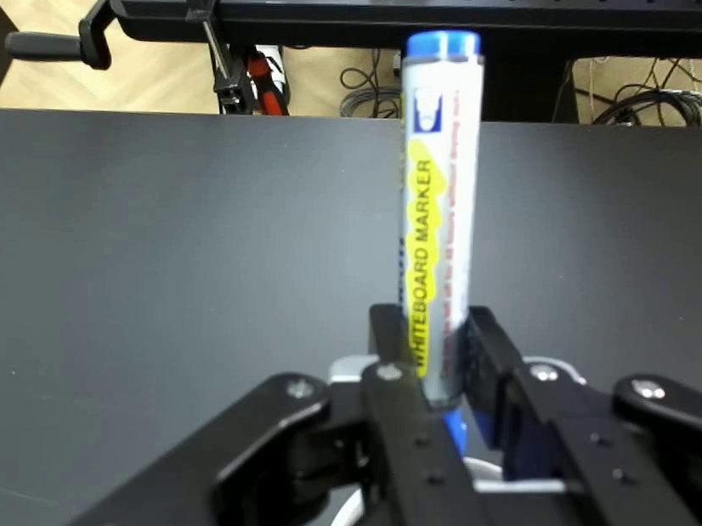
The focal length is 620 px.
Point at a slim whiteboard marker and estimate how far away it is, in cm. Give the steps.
Pixel: (440, 223)
Edges: (403, 216), (473, 220)
Apparent size = √((473 − 403)² + (220 − 216)²) = 70 px
Real size ≈ 1.7 cm
Depth = focal length × real size / apparent size = 620 × 1.7 / 70 = 15.1 cm
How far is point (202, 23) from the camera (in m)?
0.476
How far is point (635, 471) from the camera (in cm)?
9.1
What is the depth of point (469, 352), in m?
0.160
